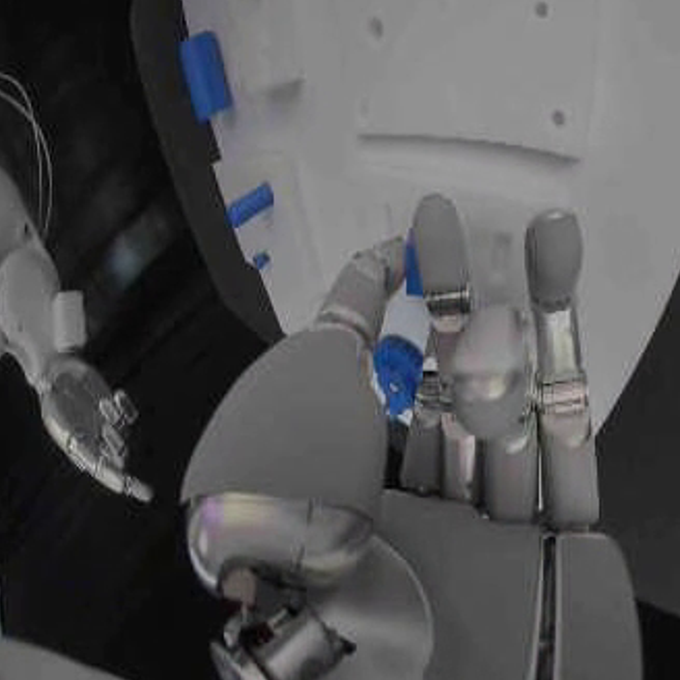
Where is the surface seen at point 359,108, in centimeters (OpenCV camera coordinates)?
(0.6, -9.1, 12.1)

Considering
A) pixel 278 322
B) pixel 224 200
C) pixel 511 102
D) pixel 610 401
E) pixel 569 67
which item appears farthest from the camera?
pixel 278 322

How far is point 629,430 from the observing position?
4.09 inches

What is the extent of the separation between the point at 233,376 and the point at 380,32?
1.016m

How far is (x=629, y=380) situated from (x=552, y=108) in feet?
0.389

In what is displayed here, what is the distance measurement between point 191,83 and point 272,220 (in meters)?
0.123

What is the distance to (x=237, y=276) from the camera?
0.482m

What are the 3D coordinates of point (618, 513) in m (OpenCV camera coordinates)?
(0.215, 0.117, 0.135)

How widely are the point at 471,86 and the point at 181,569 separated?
90.1 cm

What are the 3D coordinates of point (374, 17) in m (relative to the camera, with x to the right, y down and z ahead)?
(0.009, -0.111, 0.091)

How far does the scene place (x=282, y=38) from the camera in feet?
0.413

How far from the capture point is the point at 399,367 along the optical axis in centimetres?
20.5

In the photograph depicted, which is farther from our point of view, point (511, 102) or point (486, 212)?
point (486, 212)

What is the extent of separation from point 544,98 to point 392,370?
17.1cm

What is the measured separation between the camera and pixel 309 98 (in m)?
0.149

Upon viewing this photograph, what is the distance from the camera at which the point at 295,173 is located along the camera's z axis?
193mm

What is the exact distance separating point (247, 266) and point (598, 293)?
0.412 meters

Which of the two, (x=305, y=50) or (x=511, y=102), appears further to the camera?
(x=305, y=50)

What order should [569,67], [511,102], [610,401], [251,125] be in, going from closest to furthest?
[569,67]
[511,102]
[610,401]
[251,125]

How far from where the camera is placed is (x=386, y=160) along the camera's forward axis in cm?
13.5

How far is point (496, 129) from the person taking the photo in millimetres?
82

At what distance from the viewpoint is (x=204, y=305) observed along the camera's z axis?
138.4cm

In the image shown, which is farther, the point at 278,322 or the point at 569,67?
the point at 278,322
